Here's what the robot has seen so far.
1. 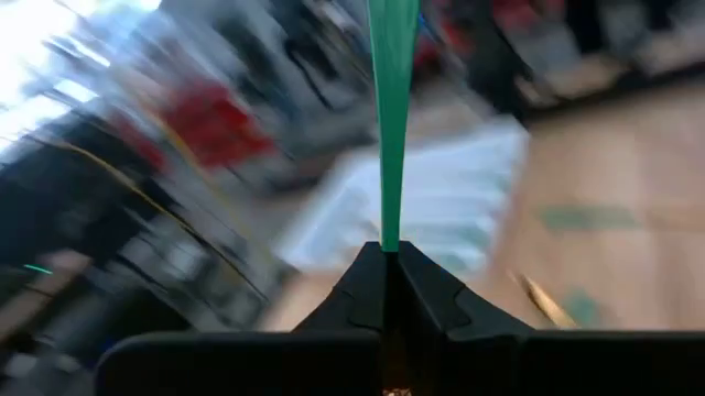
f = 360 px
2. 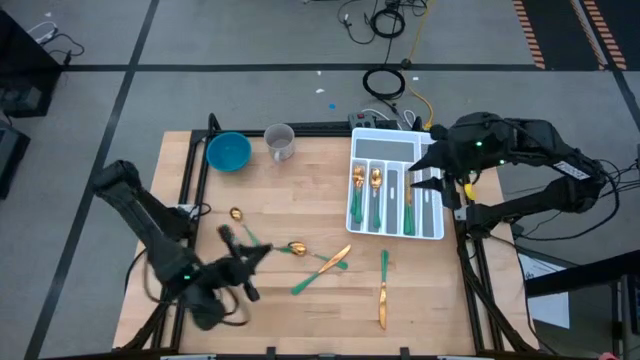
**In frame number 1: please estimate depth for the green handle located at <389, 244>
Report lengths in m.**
0.10

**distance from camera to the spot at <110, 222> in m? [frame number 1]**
2.62

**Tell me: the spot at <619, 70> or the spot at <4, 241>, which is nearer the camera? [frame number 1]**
spot at <619, 70>

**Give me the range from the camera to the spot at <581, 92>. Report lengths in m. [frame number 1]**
0.60

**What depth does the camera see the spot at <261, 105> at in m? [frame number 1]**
4.05

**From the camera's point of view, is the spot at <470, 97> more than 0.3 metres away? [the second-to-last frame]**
Yes

